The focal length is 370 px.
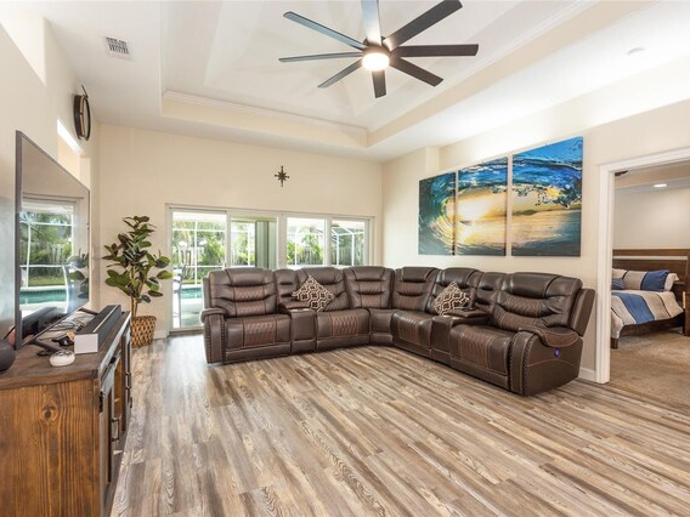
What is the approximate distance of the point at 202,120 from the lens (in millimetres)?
4920

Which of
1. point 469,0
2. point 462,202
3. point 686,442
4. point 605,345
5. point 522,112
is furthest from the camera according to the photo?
point 462,202

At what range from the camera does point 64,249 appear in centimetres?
218

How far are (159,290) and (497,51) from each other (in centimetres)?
516

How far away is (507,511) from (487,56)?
378 centimetres

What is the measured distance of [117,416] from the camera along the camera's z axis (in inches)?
84.1

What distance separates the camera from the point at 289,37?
140 inches

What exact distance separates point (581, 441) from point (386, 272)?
136 inches

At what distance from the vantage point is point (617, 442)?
2352mm

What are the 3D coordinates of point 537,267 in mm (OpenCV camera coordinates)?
(2221, 105, 4129)

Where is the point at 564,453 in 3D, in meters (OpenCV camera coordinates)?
(1.37, 1.21, 2.23)

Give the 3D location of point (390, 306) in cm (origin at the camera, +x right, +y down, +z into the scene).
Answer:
(68, 70, 534)

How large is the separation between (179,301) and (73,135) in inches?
110

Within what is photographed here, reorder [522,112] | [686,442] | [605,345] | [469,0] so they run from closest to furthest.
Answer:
1. [686,442]
2. [469,0]
3. [605,345]
4. [522,112]

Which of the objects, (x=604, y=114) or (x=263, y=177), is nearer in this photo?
(x=604, y=114)

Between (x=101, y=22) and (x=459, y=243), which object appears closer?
(x=101, y=22)

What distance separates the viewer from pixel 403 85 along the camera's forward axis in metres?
4.39

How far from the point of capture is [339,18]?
3.29 meters

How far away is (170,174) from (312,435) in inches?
175

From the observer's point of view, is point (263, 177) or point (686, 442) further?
point (263, 177)

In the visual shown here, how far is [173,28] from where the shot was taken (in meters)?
3.39

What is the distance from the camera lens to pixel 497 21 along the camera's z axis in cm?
312

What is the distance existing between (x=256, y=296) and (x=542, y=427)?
3.41 meters
